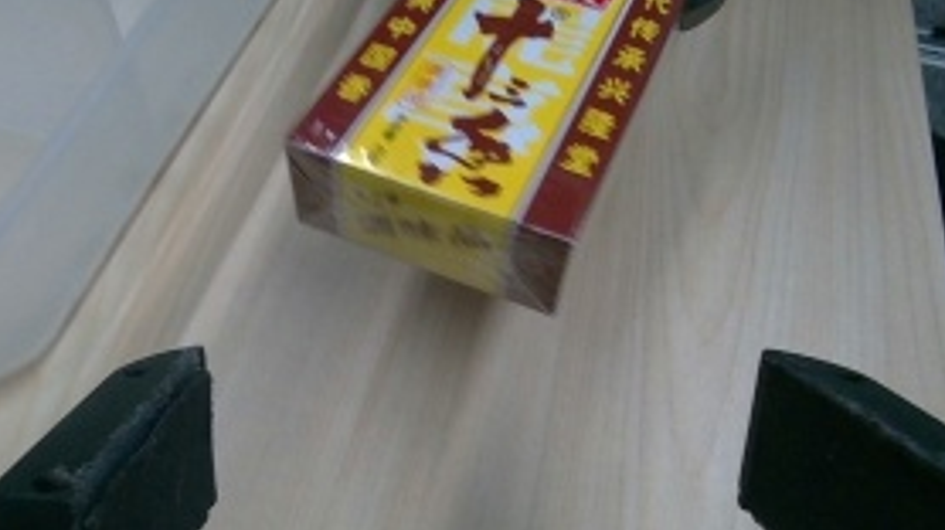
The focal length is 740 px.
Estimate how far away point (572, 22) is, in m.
0.156
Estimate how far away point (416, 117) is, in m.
0.144
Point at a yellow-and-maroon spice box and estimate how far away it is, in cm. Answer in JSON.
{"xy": [457, 134], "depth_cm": 14.2}
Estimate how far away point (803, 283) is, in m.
0.206
